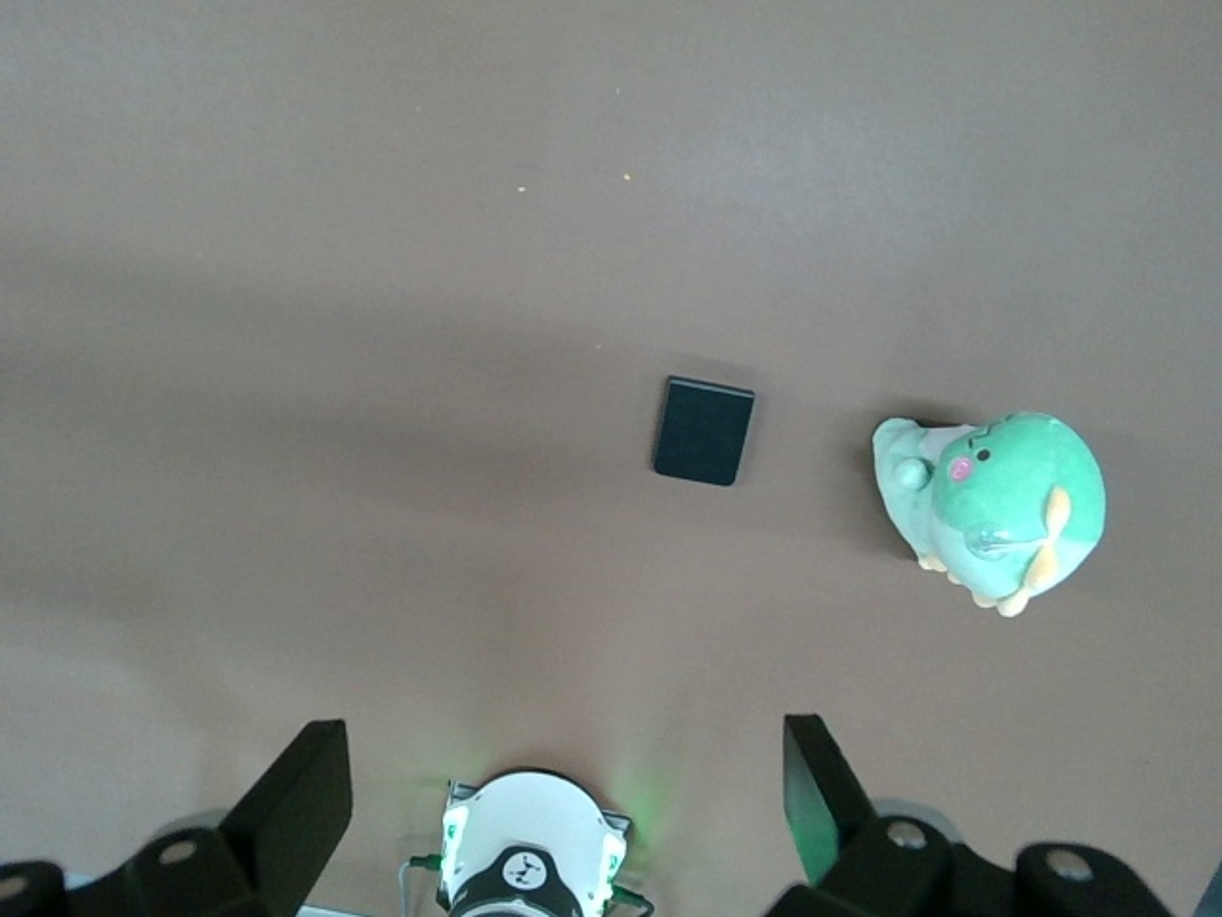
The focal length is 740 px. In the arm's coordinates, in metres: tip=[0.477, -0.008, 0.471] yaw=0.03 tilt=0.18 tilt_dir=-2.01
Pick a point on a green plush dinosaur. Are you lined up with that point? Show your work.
Green plush dinosaur: pixel (993, 501)
Going straight down, the gripper lands at: (643, 376)
Offset right in the image ≈ 0.227 m
Offset up in the image ≈ -0.050 m
Image right, in the arm's axes = (cos(yaw), sin(yaw)) = (cos(0.03), sin(0.03)) = (1.000, 0.030)
Image up, in the arm's axes = (-sin(yaw), cos(yaw)) = (-0.030, 1.000)
Move = offset right × image right + offset up × image up = 0.227 × (1.000, 0.030) + (-0.050) × (-0.030, 1.000) = (0.229, -0.043) m
Goal = tip + move = (0.477, -0.008) + (0.229, -0.043) = (0.706, -0.051) m
Distance to move = √(0.229² + (-0.043)²) = 0.233 m
Lined up (within 0.02 m)? 0.233 ≥ 0.02, so no
